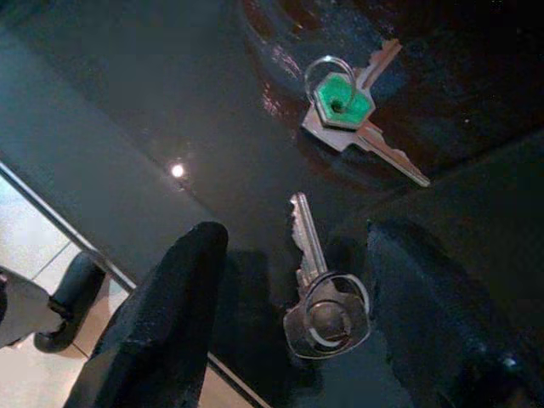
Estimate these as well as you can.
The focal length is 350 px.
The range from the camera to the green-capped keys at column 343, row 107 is 5.6 inches.
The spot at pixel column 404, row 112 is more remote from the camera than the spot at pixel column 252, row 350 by 1.4 inches.
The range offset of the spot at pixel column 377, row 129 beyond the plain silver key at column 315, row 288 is 1.5 inches.
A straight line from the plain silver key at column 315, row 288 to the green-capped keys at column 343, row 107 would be 3.0 inches long.
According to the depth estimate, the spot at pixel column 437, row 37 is 6.4 inches from the camera.
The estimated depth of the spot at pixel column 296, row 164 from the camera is 5.5 inches.
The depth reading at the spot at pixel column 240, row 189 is 5.3 inches.
